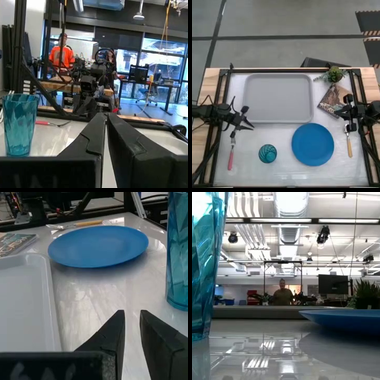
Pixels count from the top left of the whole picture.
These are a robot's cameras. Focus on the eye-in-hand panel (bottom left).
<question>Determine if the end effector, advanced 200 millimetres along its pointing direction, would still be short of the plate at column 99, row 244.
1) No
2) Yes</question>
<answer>2</answer>
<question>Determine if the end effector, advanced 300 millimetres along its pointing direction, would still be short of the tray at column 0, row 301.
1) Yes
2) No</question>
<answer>2</answer>
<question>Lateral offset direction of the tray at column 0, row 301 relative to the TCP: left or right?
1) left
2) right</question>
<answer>1</answer>
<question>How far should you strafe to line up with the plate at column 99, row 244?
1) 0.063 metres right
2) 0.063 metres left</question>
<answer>2</answer>
